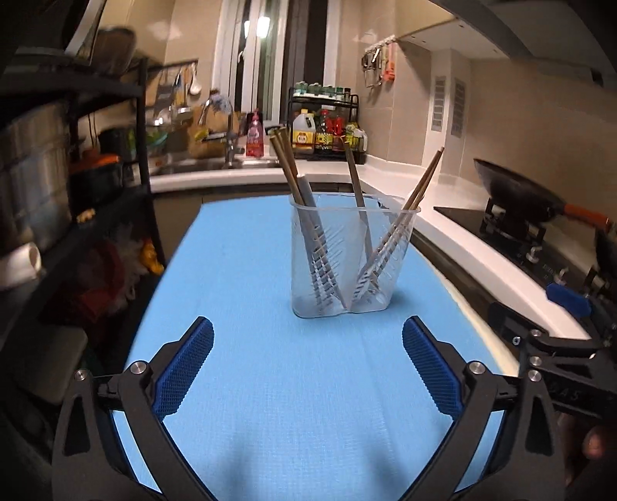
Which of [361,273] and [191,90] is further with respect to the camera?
[191,90]

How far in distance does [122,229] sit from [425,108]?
4.817 feet

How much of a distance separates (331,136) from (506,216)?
998 mm

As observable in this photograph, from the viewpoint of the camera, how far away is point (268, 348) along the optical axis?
0.26 metres

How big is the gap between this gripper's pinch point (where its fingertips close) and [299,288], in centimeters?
16.1

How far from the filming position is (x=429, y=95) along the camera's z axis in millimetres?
878

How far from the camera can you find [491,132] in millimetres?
719

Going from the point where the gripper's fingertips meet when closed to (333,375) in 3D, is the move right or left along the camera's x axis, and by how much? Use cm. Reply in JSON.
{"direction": "right", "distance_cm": 2.7}

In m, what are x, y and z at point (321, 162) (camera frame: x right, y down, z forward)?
(0.060, -0.439, 1.124)

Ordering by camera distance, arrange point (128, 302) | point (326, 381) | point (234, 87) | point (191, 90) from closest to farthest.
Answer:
point (326, 381)
point (128, 302)
point (191, 90)
point (234, 87)

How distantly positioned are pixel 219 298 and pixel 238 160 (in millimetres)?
1083

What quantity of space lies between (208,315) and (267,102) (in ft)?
4.61

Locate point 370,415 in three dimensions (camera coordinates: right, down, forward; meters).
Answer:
(0.061, 0.161, 0.186)

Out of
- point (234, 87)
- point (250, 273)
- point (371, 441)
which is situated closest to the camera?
point (371, 441)

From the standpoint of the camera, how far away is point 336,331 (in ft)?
0.95

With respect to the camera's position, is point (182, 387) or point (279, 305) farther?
point (279, 305)

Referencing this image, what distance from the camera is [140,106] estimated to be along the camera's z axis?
550mm

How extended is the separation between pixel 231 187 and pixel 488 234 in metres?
0.84

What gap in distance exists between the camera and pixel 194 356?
0.288 feet

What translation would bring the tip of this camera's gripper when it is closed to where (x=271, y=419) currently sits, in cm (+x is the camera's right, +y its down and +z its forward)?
(-3.5, 12.4, 5.0)

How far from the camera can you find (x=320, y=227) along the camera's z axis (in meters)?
0.25

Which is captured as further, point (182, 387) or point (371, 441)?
point (371, 441)

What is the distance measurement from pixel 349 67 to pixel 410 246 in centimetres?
131.2

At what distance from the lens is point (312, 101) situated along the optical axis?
1.13 meters

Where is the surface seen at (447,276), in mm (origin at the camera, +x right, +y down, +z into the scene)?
(299, 54, 449)

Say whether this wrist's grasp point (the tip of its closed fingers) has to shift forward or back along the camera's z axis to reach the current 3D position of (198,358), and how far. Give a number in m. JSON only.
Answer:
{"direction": "back", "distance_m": 0.038}

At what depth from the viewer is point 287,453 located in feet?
0.49
